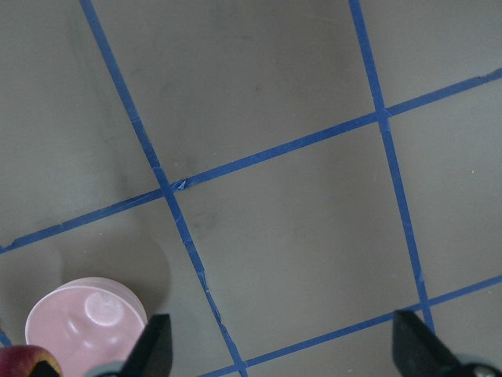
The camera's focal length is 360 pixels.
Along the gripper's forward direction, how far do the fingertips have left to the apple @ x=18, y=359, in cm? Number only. 9.9
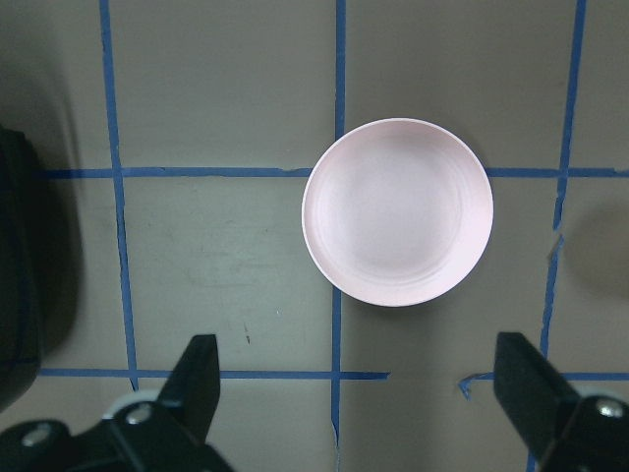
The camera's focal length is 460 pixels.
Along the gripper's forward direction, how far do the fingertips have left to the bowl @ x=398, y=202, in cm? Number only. 34.0
